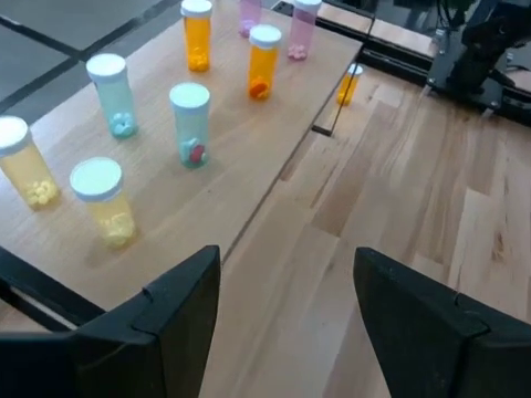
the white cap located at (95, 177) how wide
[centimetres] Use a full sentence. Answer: A grasp on the white cap located at (95, 177) requires a jaw opening of about 2.7 cm.
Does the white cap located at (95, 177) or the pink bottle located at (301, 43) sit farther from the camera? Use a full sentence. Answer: In this photo, of the white cap located at (95, 177) and the pink bottle located at (301, 43), the more distant one is the pink bottle.
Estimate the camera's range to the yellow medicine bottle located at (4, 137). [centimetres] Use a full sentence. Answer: In camera coordinates, the yellow medicine bottle located at (4, 137) has a depth of 20.0 cm.
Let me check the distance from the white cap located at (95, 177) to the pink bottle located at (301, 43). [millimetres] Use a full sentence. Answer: From the white cap located at (95, 177) to the pink bottle located at (301, 43) it is 273 mm.
